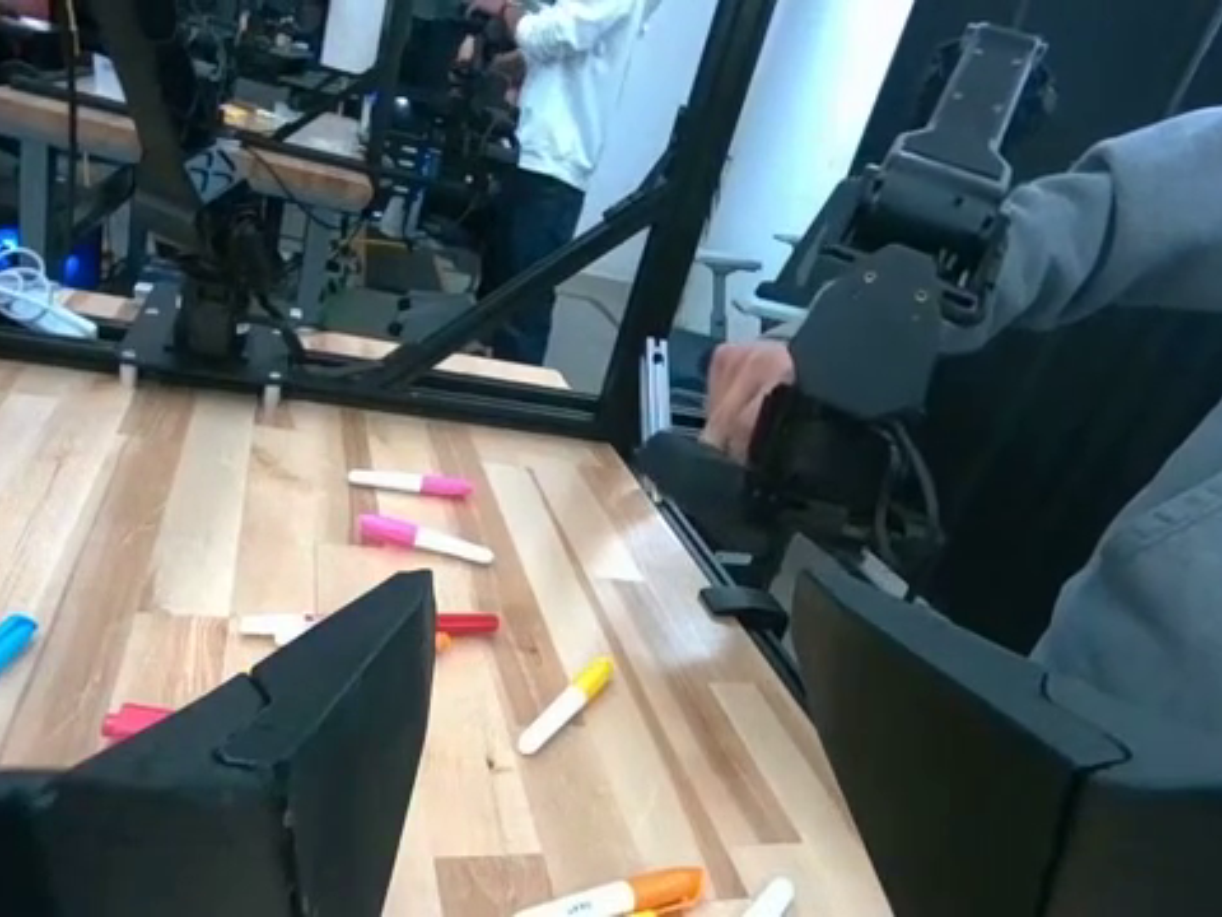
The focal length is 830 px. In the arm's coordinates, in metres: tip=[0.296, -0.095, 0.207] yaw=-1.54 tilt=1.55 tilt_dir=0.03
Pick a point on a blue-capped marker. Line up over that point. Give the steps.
Blue-capped marker: pixel (8, 638)
Spot straight below the gripper: below the image
Error right in the image ≈ -0.210 m
Error up in the image ≈ 0.207 m
Image right, in the arm's axes = (cos(yaw), sin(yaw)) = (cos(-1.54), sin(-1.54)) = (0.031, -1.000)
Image up, in the arm's axes = (-sin(yaw), cos(yaw)) = (1.000, 0.031)
Move = error right · image right + error up · image up = -0.210 · (0.031, -1.000) + 0.207 · (1.000, 0.031) = (0.200, 0.216) m
Target = tip + move = (0.296, -0.095) + (0.200, 0.216) = (0.496, 0.121) m
Distance to move = √(0.200² + 0.216²) = 0.294 m
Lined up before the move (within 0.02 m)? 0.294 ≥ 0.02, so no
